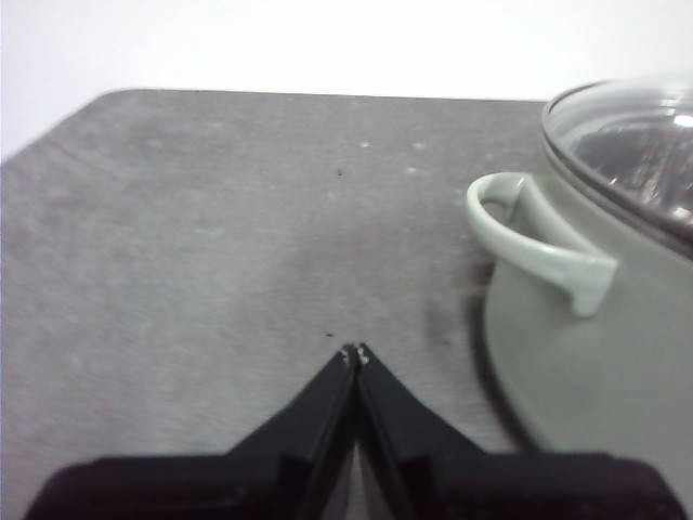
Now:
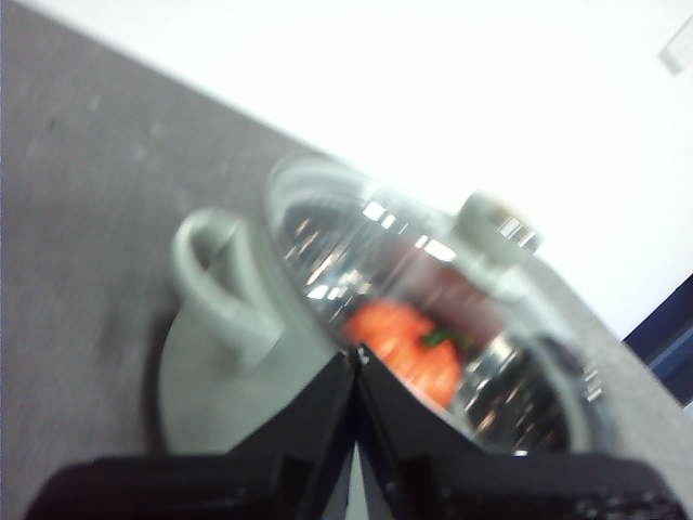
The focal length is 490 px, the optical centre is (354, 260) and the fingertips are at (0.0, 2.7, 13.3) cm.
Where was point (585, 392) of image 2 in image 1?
out of view
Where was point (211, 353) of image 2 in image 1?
[538, 310]
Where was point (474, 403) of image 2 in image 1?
out of view
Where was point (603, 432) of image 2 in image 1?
out of view
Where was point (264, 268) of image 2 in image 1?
[571, 206]
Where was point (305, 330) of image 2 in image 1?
[655, 246]
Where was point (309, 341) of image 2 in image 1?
[665, 256]
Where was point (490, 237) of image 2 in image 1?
out of view
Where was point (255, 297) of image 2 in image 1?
[570, 236]
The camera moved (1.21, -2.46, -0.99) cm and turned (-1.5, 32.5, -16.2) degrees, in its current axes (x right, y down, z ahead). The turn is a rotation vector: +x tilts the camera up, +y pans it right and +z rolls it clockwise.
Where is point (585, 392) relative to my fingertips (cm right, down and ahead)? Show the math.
In image 1: out of view, so can't triangulate
Depth by eye ≈ 31.5 cm
Right of the camera ≈ 14.7 cm
Down from the camera ≈ 8.4 cm
Offset = (right, down, depth) − fingertips = (14.7, 8.4, 31.5) − (0.0, 2.7, 13.3) = (14.7, 5.7, 18.2) cm
Between the fingers? no
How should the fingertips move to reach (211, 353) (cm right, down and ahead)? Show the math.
In image 1: (538, 310)
Lens distortion: small
Without the rotation = (538, 310) rotated by (1.5, -32.5, 16.2) degrees = (235, 304)
Parallax in y = 304 − 353 = -49 px
Pixels from centre = 304 − 260 = 44 px
Depth = (focal length × move down − pixels from centre × move ahead) / parallax = (490 × (-2.46) − 44 × (-0.99)) / (-49) = (-1205.4 − (-43.56)) / (-49) = -1161.84 / (-49) = 23.7 cm
Right of the camera = (x − centre x) × depth / focal length = (211 − 354) × 23.7 / 490 = -6.9 cm
Down from the camera = (y − centre y) × depth / focal length = (353 − 260) × 23.7 / 490 = 4.5 cm
Offset = (right, down, depth) − fingertips = (-6.9, 4.5, 23.7) − (0.0, 2.7, 13.3) = (-6.9, 1.8, 10.4) cm
Between the fingers? no
